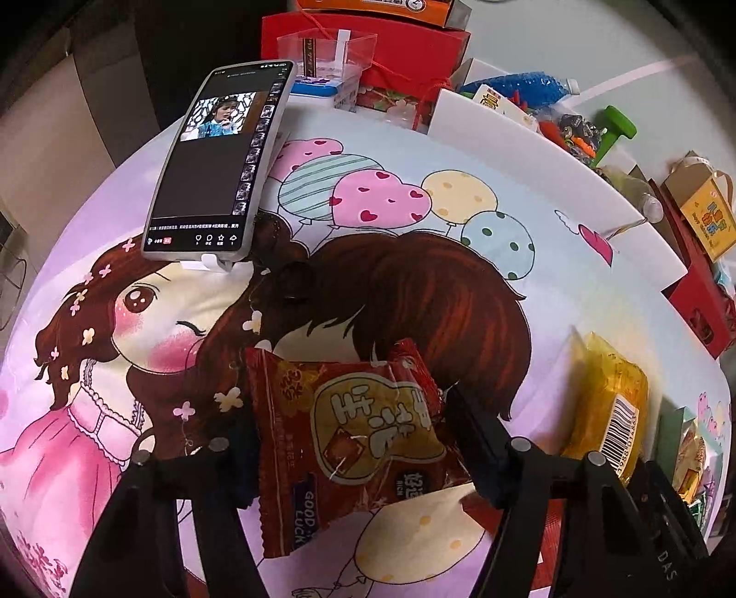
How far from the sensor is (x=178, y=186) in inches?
5.16

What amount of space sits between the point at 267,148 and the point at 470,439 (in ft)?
0.581

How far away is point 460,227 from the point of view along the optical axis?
0.172 m

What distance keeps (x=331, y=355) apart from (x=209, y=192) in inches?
4.57

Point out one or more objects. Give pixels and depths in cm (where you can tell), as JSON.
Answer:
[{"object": "blue bottle", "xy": [520, 87]}, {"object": "red snack packet", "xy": [354, 441], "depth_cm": 7.8}, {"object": "phone", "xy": [215, 161], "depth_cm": 13.3}, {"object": "yellow snack packet", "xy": [606, 405]}]

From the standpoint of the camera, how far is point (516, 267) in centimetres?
16.6

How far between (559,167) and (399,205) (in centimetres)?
20.0

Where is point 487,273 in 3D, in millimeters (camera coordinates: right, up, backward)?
(74, 27, -160)

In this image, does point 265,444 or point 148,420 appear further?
point 148,420

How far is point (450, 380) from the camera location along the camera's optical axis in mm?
132

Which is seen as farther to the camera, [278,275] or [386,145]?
[386,145]

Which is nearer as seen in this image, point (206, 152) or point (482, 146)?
point (206, 152)

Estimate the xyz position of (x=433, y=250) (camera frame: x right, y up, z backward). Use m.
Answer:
(0.039, 0.039, -0.160)

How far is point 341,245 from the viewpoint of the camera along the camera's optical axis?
6.08 inches

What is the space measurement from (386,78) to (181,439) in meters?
0.450

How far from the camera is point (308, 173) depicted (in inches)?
6.94

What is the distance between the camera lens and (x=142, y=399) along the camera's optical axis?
0.339ft

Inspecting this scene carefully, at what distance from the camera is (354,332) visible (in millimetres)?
134
